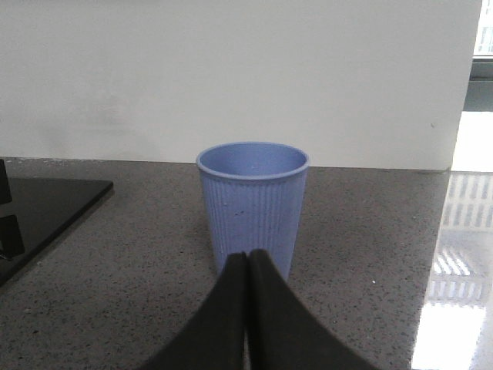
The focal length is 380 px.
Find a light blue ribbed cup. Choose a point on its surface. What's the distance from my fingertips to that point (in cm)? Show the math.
Where the fingertips would meet: at (251, 279), depth ~ 11.7 cm
Light blue ribbed cup: at (252, 180), depth ~ 23.0 cm
Ahead = object depth - fingertip depth = 23.0 - 11.7 = 11.3 cm
Right of the fingertips ~ 0.1 cm
Down from the fingertips ~ -2.9 cm
Total distance = sqrt(ahead**2 + right**2 + down**2) = sqrt(11.3**2 + 0.1**2 + (-2.9)**2) = 11.7 cm
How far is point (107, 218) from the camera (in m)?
0.415
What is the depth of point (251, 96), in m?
0.535
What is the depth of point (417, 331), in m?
0.258
